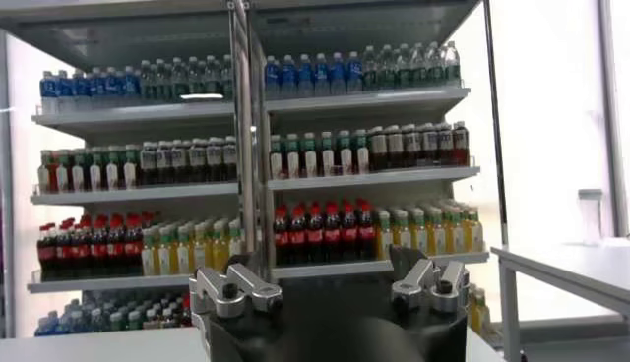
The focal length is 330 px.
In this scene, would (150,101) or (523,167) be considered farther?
(523,167)

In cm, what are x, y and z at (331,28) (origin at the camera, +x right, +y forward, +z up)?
(5.5, 149.0, 71.8)

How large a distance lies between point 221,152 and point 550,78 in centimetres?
189.9

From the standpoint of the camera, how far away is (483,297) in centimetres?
128.6

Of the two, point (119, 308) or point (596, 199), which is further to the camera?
point (119, 308)

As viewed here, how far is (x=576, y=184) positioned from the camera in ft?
6.16

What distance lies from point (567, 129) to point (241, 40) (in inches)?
73.62

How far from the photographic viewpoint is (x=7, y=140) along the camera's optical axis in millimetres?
1911

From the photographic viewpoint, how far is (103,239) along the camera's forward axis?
1314 millimetres

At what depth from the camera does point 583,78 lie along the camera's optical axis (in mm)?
1895

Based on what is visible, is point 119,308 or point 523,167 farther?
point 523,167

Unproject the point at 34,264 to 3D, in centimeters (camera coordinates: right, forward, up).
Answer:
(-168.8, 192.3, -47.1)

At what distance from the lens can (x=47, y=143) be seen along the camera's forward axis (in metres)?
1.94

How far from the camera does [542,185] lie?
187.0cm

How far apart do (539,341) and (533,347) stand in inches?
3.38

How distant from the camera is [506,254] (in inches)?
42.47

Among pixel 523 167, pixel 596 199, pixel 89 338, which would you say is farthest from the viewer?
pixel 523 167

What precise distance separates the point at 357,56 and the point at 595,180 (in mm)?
1596

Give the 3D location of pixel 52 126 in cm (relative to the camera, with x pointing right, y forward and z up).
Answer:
(-117.4, 142.6, 25.7)

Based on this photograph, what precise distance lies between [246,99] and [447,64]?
852 millimetres

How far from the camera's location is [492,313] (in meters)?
1.73

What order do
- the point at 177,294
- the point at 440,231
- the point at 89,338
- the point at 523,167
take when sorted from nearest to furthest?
the point at 89,338, the point at 440,231, the point at 177,294, the point at 523,167

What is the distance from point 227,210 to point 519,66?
6.006 ft
